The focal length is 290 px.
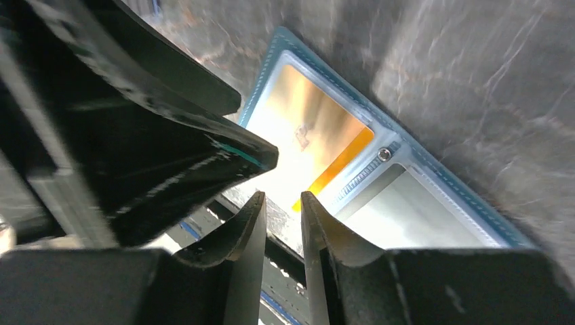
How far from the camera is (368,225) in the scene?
171 millimetres

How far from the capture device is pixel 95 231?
0.10 meters

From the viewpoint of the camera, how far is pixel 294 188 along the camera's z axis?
19.5 cm

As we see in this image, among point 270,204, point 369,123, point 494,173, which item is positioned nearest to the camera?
point 494,173

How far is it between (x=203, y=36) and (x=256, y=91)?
0.05 meters

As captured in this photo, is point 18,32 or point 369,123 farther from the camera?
point 369,123

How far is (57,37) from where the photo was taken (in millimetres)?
70

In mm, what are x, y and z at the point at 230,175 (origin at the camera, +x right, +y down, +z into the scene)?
(-26, 6, 135)

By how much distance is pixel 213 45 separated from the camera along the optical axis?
181 mm

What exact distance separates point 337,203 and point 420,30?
0.334ft

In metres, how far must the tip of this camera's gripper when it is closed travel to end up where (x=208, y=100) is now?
0.07

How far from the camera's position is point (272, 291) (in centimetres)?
28.1

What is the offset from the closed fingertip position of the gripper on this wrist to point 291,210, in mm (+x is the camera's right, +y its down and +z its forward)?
(5, 17, 60)

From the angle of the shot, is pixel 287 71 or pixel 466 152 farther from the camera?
pixel 287 71

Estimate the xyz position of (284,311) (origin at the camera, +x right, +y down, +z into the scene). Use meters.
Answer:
(-0.002, 0.144, 0.283)

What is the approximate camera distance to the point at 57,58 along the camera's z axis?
0.07 m

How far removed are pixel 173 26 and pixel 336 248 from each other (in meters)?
0.19

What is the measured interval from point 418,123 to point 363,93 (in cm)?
2.8

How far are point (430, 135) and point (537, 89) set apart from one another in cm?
3.8

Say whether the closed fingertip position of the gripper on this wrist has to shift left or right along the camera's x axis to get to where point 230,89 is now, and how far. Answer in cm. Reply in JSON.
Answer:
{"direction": "left", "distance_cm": 3.0}

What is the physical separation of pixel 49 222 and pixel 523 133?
0.550 feet

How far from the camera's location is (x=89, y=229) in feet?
0.31

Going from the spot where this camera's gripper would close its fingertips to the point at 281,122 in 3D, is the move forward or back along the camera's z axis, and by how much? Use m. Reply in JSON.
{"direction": "forward", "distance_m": 0.025}

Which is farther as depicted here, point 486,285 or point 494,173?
point 494,173

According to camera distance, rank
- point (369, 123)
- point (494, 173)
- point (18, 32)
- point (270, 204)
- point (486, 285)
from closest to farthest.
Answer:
1. point (486, 285)
2. point (18, 32)
3. point (494, 173)
4. point (369, 123)
5. point (270, 204)

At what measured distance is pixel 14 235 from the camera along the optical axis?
0.301ft

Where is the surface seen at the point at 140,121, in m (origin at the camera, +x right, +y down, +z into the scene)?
(-0.048, -0.014, 0.096)
